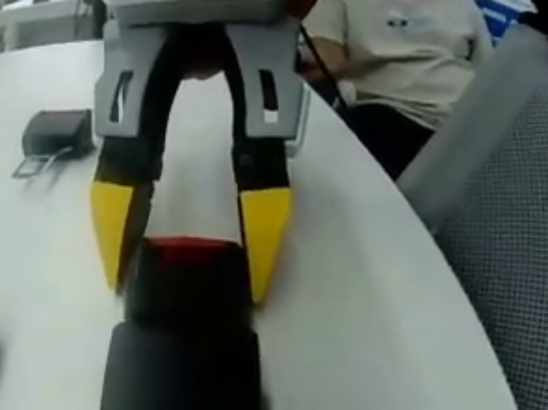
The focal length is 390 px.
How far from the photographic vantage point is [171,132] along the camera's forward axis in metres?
0.31

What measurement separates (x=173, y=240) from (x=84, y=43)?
0.59 metres

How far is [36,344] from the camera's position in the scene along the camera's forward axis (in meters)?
0.13

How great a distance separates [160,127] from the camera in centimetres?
18.9

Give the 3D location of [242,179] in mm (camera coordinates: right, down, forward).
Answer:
(-13, -11, 168)

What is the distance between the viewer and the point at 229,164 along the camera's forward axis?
0.28 meters

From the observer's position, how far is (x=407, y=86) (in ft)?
2.92

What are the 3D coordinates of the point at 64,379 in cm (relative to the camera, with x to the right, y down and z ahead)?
(-8.0, 6.6, 12.4)

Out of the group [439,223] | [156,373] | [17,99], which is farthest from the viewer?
[17,99]

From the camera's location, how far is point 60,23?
1812 millimetres

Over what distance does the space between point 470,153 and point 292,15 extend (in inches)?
6.48

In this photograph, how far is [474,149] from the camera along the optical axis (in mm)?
268

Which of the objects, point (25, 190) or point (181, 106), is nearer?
point (25, 190)

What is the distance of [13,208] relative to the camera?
20.3 cm

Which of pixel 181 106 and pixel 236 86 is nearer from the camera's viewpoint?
pixel 236 86

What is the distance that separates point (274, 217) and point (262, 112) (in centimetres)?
4.7

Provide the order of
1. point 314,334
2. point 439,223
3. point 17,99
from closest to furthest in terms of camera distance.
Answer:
point 314,334 → point 439,223 → point 17,99

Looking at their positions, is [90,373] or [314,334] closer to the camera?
[90,373]

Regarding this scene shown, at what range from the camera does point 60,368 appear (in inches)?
5.02

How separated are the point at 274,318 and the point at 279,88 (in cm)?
10.5

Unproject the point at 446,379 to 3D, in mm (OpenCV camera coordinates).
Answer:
(90, 77, 168)

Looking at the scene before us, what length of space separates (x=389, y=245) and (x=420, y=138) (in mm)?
723

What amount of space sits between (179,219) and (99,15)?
811mm
